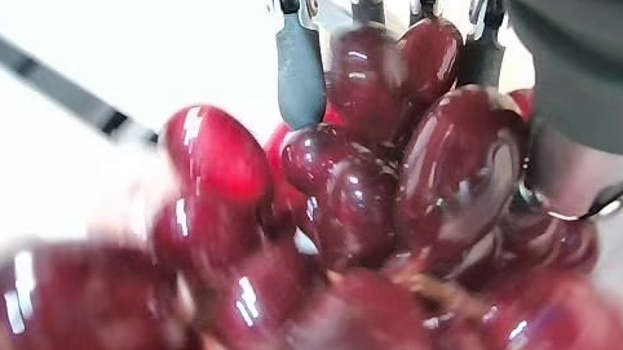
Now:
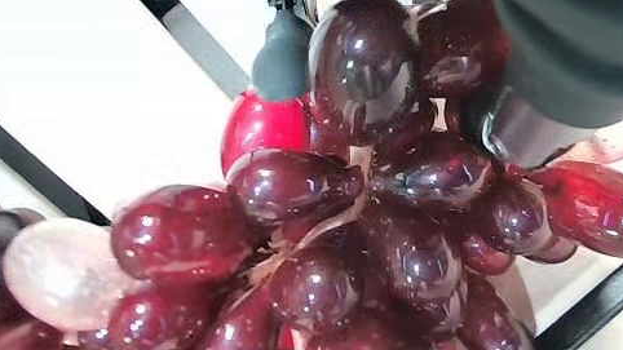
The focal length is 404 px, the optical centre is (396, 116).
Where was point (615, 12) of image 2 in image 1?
on the gripper
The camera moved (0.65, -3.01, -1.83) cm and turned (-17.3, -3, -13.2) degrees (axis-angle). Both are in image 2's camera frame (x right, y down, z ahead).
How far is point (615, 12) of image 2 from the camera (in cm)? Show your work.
Same point in image 1: it moves with the camera, so can't triangulate
Depth ≈ 5.0 cm
